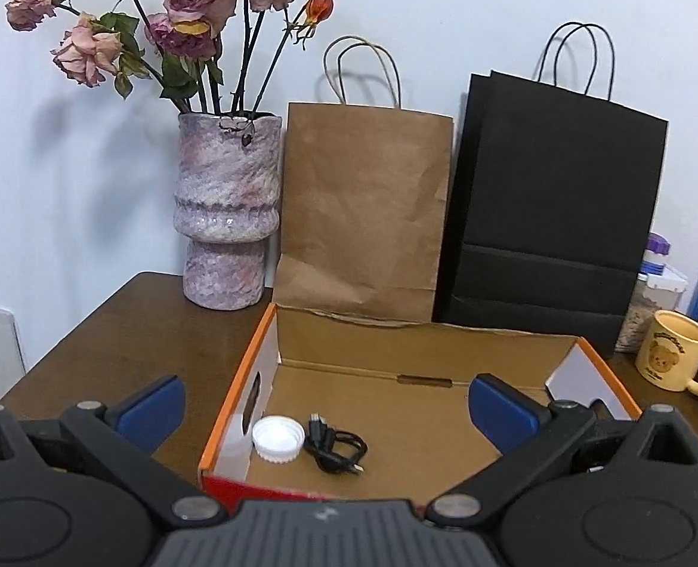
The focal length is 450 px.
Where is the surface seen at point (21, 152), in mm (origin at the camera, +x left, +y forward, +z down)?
(553, 582, -219)

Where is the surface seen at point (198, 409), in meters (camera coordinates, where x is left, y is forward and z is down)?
(0.132, 0.369, 0.113)

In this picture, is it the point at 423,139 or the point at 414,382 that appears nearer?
the point at 414,382

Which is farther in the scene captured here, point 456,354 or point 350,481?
point 456,354

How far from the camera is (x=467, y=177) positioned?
0.50 metres

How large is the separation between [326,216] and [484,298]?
0.22 m

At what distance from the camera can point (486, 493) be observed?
65 mm

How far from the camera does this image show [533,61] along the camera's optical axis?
0.51 metres

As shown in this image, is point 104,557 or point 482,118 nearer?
point 104,557

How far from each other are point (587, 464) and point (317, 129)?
0.50m

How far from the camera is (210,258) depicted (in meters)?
0.52

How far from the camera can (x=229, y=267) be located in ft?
1.72

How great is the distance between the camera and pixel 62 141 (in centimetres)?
57.6

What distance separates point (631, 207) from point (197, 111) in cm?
53.2

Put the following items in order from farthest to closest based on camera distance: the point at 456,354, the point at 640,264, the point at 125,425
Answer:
the point at 640,264 → the point at 456,354 → the point at 125,425

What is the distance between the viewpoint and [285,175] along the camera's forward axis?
544 mm

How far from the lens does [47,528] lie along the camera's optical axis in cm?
4.5

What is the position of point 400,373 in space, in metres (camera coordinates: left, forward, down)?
(-0.053, 0.452, 0.093)

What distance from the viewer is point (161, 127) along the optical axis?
56.7 centimetres

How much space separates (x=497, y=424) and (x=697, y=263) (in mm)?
752

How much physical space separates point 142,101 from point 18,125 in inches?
10.24

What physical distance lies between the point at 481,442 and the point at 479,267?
0.21 meters

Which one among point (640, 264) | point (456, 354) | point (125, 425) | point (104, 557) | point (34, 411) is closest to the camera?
point (104, 557)
